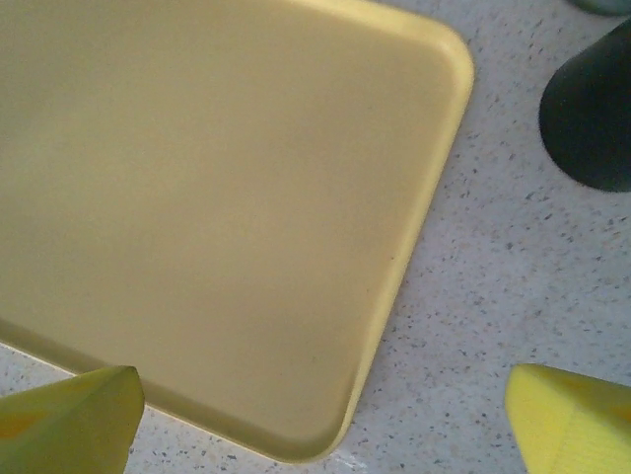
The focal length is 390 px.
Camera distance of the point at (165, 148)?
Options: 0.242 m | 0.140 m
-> 0.242 m
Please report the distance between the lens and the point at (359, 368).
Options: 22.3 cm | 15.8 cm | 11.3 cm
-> 22.3 cm
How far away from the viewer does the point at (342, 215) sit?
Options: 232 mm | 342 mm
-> 232 mm
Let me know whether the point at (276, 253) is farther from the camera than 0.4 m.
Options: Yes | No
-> No
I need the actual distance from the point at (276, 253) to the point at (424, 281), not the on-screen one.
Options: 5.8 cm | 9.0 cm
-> 9.0 cm
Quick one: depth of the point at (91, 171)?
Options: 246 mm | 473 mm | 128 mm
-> 246 mm
